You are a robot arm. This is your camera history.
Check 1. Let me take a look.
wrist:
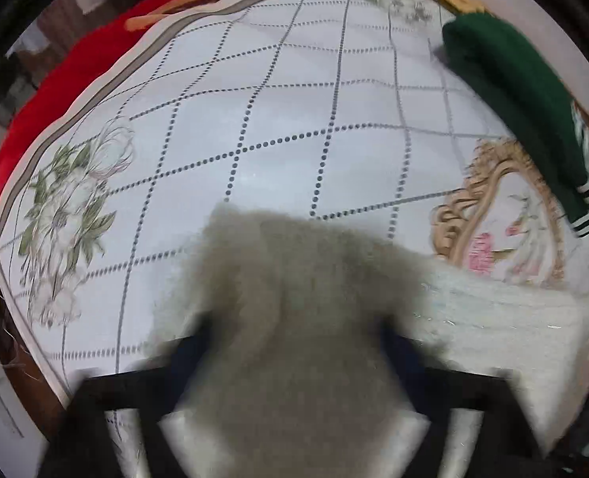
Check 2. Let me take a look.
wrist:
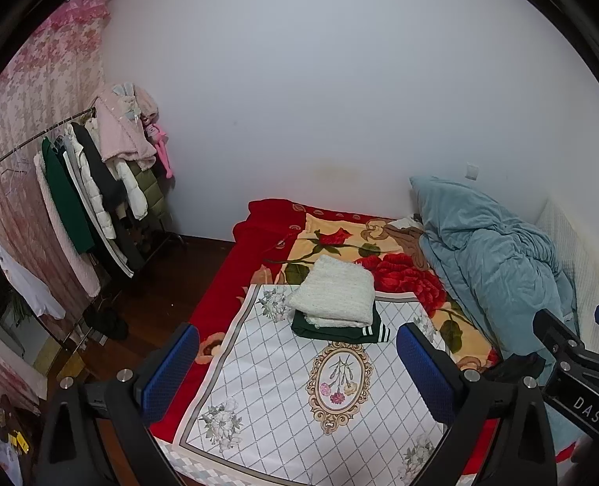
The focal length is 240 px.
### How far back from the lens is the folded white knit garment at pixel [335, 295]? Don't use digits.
Eighty-five centimetres

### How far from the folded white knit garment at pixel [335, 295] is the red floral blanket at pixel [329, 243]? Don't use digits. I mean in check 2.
Forty-six centimetres

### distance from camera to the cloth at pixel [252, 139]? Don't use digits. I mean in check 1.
Fifteen centimetres

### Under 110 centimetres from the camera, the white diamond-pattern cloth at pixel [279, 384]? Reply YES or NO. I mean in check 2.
YES

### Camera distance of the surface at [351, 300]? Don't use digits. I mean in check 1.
Fourteen centimetres

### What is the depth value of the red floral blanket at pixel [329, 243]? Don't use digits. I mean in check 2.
One hundred twenty-seven centimetres

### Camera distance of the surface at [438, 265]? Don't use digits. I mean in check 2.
One hundred four centimetres

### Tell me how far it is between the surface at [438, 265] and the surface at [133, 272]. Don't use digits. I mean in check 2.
One hundred seventy-five centimetres

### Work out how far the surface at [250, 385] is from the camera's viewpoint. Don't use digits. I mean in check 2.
Sixty-five centimetres

